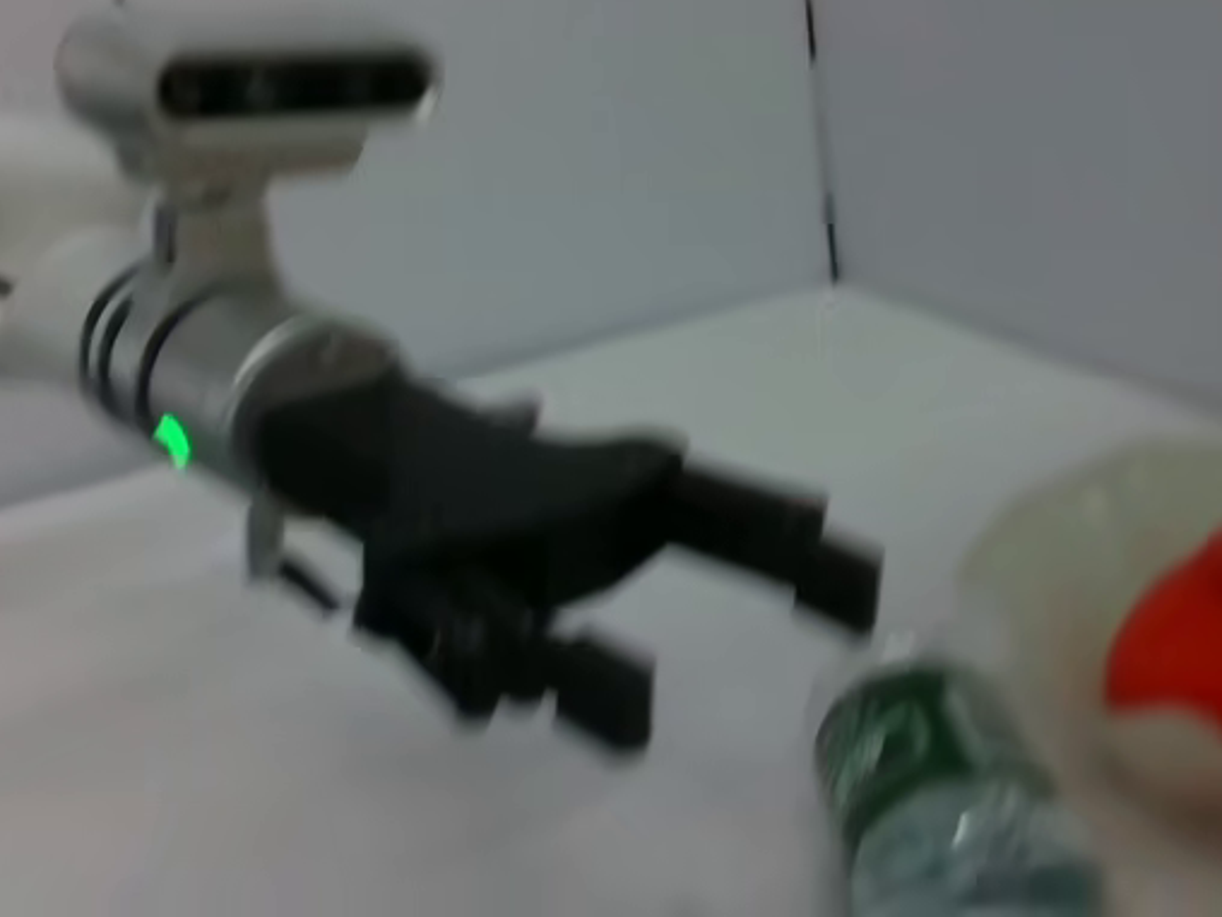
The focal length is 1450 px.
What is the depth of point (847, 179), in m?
0.932
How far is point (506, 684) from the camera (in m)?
0.305
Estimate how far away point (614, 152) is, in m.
0.896
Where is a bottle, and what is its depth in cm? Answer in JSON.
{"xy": [953, 819], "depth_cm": 35.5}
